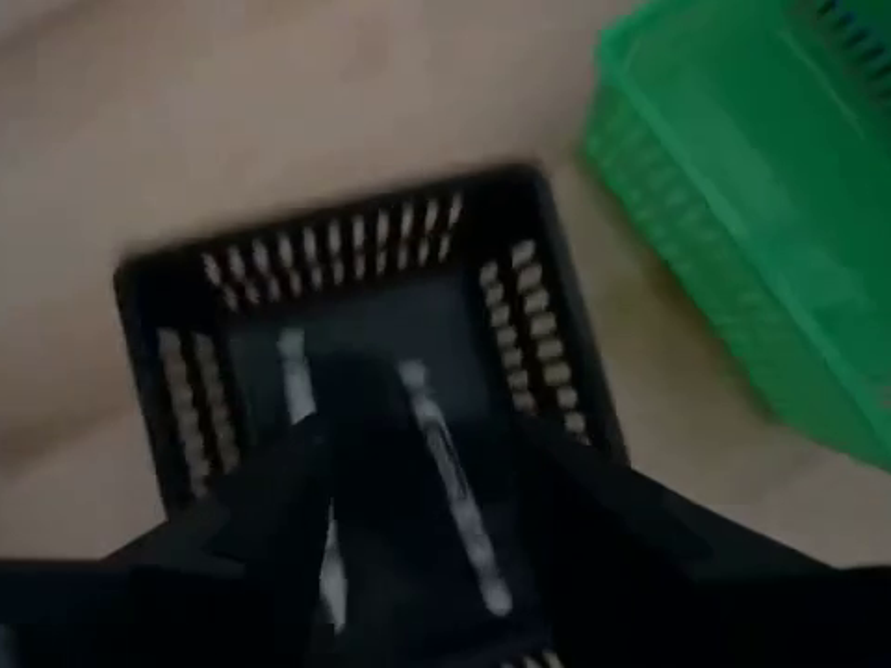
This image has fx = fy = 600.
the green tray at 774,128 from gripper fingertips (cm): 19.7
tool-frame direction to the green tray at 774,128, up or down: up
